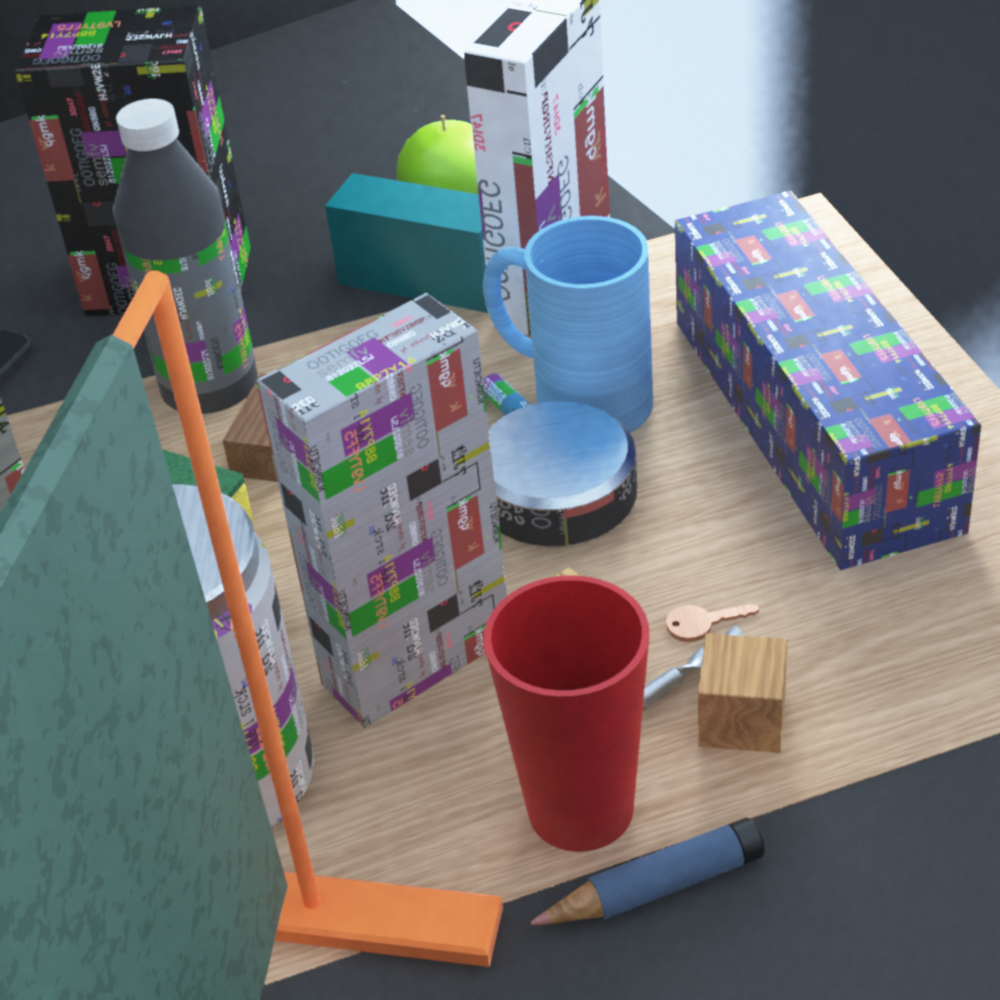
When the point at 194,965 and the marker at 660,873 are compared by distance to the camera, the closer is the point at 194,965.
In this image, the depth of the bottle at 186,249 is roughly 1000 mm.
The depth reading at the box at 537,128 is 1010 mm.
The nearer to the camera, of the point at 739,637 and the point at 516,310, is the point at 739,637.
